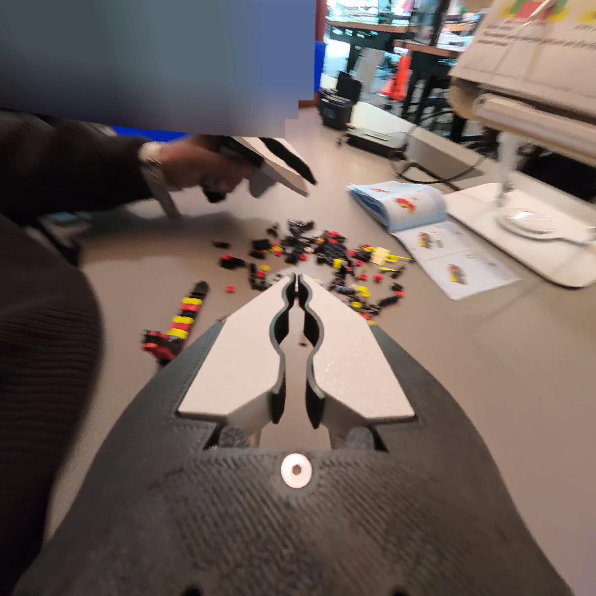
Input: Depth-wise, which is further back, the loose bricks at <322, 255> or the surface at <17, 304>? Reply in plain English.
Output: The more distant is the loose bricks at <322, 255>.
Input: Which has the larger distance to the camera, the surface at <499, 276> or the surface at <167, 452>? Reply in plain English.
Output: The surface at <499, 276>, by depth.
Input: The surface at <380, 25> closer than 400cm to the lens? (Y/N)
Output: Y
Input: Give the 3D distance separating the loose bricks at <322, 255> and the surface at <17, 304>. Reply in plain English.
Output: About 28.7cm apart.
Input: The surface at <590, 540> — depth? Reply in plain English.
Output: It's 15.9cm away.
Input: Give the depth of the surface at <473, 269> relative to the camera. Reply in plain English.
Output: 31.7cm, roughly.
